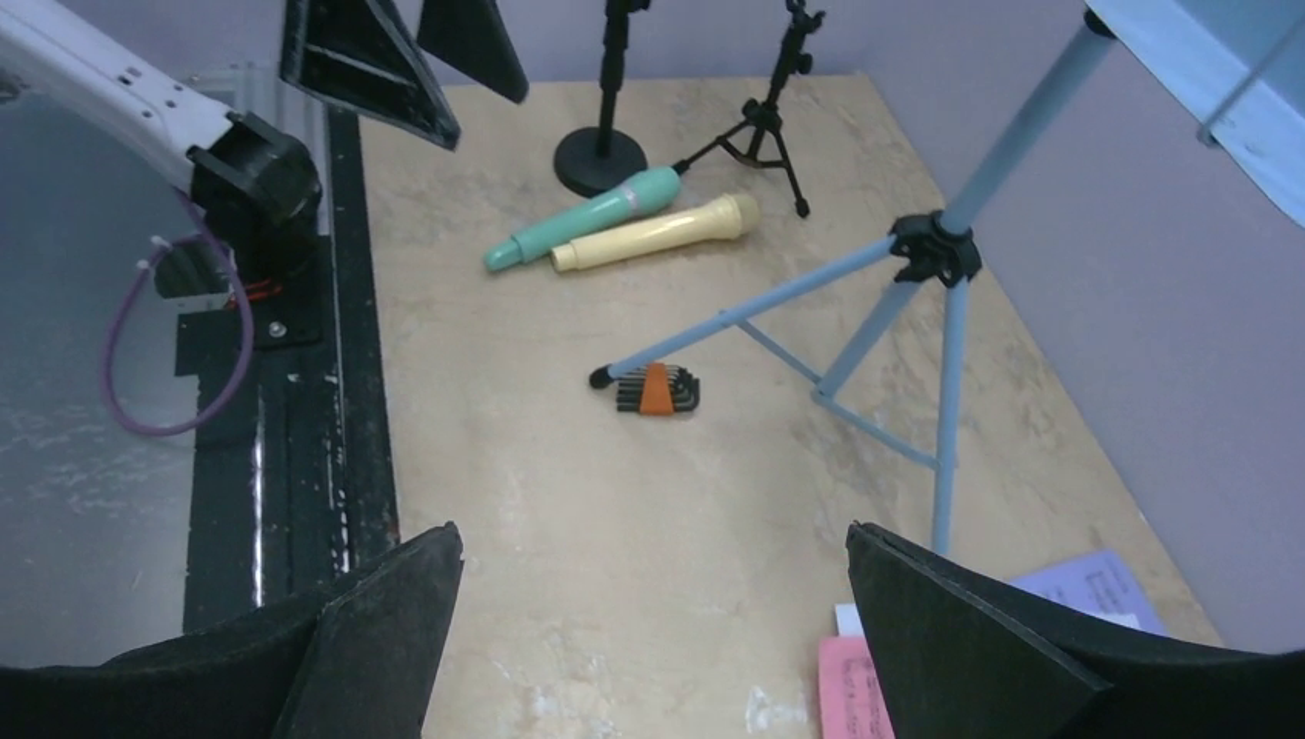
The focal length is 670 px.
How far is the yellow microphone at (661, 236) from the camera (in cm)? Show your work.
Actual span ≈ 23.1 cm
Edge pixels: (556, 267), (757, 208)
Apparent span = √((757 − 556)² + (267 − 208)²) = 209 px
Depth = focal length × actual span ÷ apparent span = 670 × 23.1 ÷ 209 = 74.1 cm
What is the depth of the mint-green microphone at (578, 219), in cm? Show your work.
Actual span ≈ 23.1 cm
Edge pixels: (484, 257), (678, 179)
Apparent span = √((678 − 484)² + (257 − 179)²) = 209 px
Depth = focal length × actual span ÷ apparent span = 670 × 23.1 ÷ 209 = 74.1 cm
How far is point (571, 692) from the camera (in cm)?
50.3
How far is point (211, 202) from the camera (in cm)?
52.5
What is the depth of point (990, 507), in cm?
64.7
